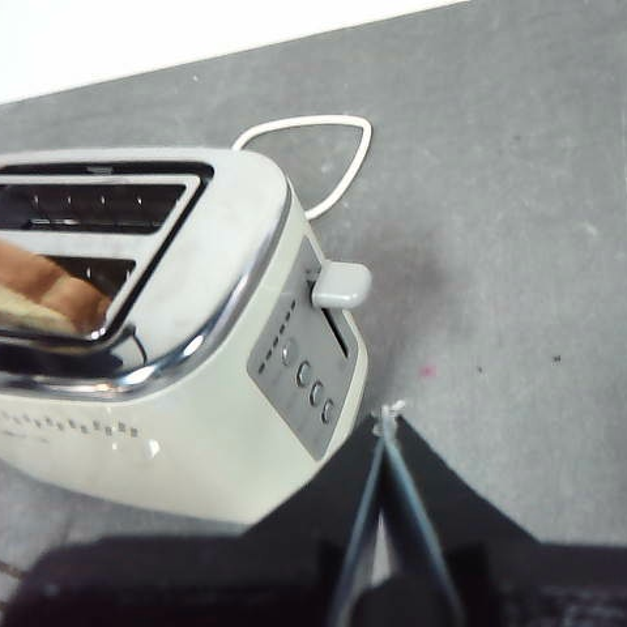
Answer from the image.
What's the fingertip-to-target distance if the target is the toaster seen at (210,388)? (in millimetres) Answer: roughly 140 mm
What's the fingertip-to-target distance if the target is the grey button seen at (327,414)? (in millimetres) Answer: roughly 208 mm
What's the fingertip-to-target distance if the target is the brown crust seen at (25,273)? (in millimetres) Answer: roughly 206 mm
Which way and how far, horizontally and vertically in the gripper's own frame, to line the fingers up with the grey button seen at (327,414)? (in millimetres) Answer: left by 38 mm, then down by 104 mm
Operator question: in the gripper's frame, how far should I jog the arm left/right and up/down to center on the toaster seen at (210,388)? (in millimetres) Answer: left by 77 mm, then down by 48 mm
